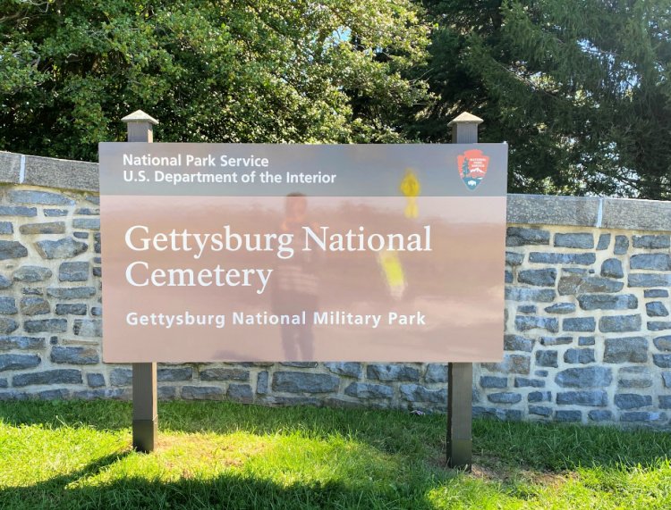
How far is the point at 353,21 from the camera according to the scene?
27.9ft

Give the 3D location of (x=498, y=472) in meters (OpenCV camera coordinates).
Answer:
(1.00, 1.33, 3.12)

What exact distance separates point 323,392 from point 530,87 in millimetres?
7870

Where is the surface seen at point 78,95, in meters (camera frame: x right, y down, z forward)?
(-3.28, -2.05, 6.52)

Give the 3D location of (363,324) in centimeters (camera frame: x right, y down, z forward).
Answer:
(17, 41, 300)

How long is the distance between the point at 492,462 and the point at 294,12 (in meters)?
7.23

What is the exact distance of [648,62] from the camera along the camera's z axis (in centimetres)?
776

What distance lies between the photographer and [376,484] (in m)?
2.78

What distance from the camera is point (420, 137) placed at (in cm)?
1171

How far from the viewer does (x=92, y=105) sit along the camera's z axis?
6582mm

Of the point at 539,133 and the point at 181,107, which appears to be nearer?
the point at 181,107

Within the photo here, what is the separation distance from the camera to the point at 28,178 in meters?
3.75

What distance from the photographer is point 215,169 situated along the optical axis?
9.50 ft

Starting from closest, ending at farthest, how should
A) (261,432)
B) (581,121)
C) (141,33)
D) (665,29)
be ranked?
(261,432), (141,33), (665,29), (581,121)

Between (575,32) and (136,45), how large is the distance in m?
6.69

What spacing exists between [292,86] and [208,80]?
1.50 metres

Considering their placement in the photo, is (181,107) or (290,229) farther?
(181,107)

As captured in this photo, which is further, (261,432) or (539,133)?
(539,133)

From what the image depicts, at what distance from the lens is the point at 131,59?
6434mm

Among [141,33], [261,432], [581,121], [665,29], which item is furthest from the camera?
[581,121]

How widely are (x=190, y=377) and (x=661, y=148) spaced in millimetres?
8473

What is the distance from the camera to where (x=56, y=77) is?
762cm

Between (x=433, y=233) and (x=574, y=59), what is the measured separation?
23.1 ft
